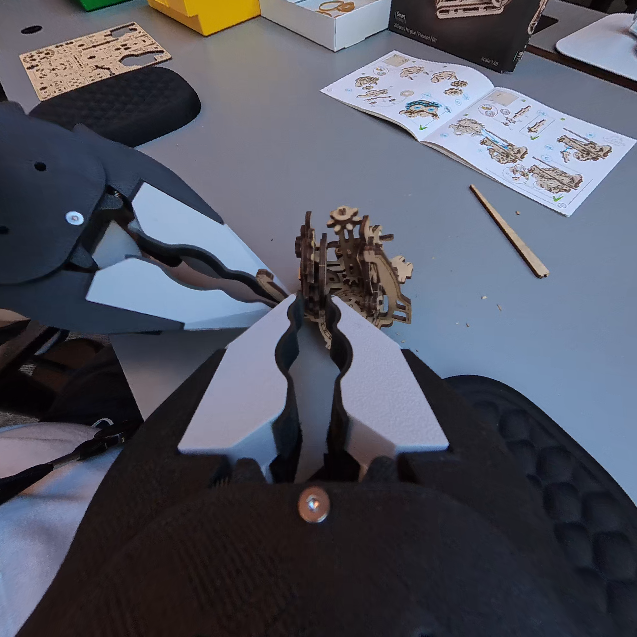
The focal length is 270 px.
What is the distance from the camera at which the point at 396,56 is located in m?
0.360

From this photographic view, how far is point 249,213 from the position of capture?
0.244 metres

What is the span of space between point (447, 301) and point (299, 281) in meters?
0.112

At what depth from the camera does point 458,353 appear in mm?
178

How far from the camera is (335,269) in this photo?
0.524 feet

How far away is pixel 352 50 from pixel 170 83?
0.250 m

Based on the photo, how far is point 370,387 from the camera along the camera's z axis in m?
0.080

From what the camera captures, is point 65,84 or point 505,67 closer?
point 505,67

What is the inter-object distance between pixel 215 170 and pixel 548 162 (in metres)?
0.325

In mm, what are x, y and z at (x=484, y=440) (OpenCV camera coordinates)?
(40, 30, 65)

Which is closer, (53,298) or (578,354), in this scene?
(53,298)

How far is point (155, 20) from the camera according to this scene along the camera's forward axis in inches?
17.84

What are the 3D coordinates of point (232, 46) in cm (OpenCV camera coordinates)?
(-12.7, -40.3, 39.6)

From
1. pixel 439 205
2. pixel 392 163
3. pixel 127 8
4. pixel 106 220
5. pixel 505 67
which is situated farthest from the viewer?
pixel 127 8

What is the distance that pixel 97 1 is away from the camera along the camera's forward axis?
502 millimetres

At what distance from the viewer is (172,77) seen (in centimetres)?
32.2

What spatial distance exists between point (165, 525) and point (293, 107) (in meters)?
0.394
